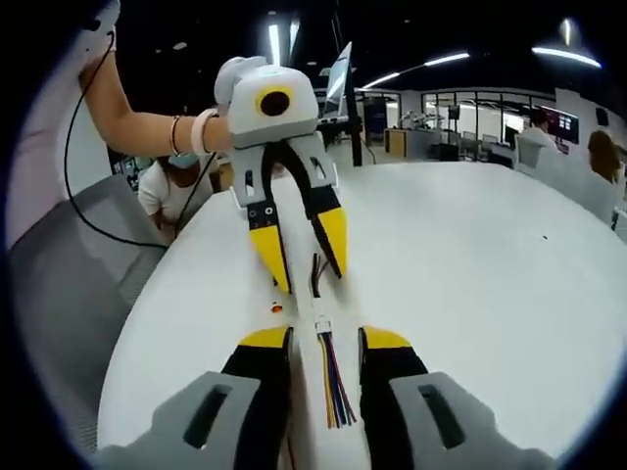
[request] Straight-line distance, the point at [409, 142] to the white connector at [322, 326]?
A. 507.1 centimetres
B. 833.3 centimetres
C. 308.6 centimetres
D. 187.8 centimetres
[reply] A
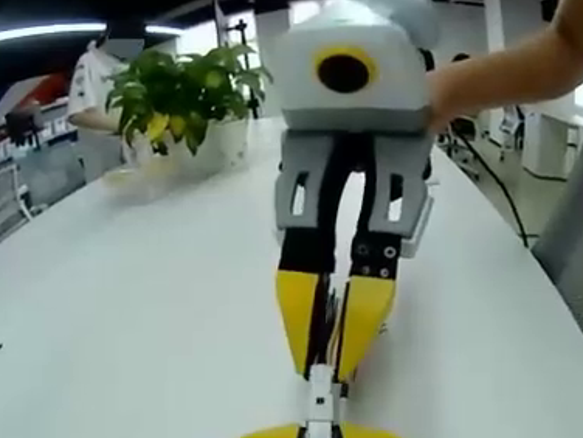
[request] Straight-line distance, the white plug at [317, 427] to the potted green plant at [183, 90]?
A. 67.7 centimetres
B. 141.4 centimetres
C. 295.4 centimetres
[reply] A
